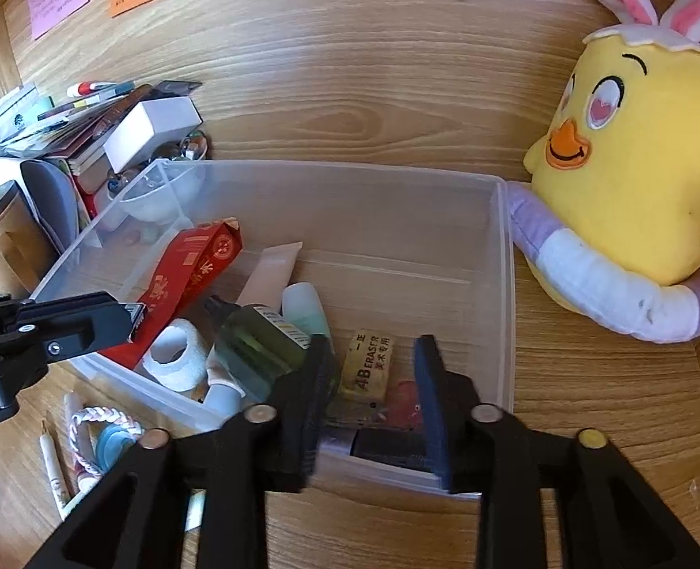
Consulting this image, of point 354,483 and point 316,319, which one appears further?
point 316,319

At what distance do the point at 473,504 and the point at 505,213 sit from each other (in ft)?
0.468

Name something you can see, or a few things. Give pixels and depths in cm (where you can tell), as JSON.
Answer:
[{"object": "eraser", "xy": [367, 367], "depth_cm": 18.2}, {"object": "red box", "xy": [192, 275], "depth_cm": 21.3}, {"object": "pink charm", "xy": [408, 399]}, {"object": "white tape roll", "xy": [177, 353], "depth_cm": 19.0}, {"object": "green bottle", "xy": [255, 344], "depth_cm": 15.6}, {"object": "yellow plush chick", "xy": [647, 188], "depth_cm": 10.8}]

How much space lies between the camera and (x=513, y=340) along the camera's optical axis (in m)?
0.116

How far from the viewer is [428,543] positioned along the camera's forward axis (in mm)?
130

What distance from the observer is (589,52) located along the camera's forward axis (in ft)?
0.427

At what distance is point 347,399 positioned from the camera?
0.175 meters

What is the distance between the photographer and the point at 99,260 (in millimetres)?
205

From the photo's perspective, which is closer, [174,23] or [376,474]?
[376,474]

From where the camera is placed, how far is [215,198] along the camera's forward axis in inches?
9.96

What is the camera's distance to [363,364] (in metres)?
0.184

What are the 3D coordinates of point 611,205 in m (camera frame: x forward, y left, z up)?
(0.124, -0.115, 0.033)

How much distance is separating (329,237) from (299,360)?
12.2cm

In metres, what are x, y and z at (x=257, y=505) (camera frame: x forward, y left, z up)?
(0.053, 0.017, -0.039)

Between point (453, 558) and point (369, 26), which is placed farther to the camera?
point (369, 26)

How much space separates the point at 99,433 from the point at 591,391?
30.1 centimetres

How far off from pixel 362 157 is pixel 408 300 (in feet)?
0.480

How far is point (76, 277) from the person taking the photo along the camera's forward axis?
0.186 metres
